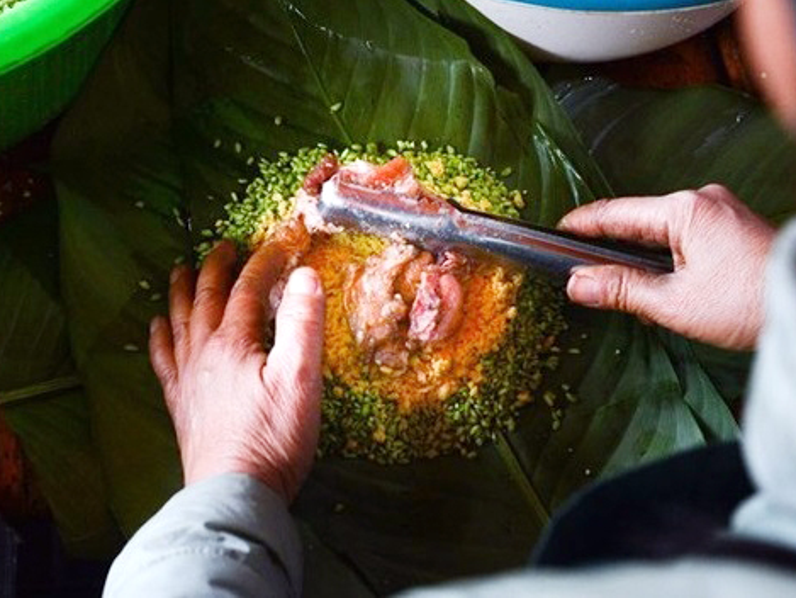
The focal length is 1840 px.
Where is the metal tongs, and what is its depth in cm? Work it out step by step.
Position in the image: (474, 231)
Opposite edges: (318, 201), (671, 269)
Span in pixels = √((671 − 318)² + (269 − 201)²) = 359 px
Physical span ≈ 23.1 cm
Distance = focal length × physical span / span in pixels = 1840 × 23.1 / 359 = 118.4 cm
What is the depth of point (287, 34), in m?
1.30
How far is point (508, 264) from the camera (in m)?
1.20
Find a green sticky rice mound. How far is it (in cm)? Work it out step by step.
Position in the image: (499, 369)
Opposite edges: (313, 148), (493, 440)
Span in pixels = √((493 − 313)² + (440 − 148)²) = 343 px
Physical span ≈ 22.5 cm
Distance = focal length × physical span / span in pixels = 1840 × 22.5 / 343 = 120.7 cm
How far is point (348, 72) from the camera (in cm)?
128.7
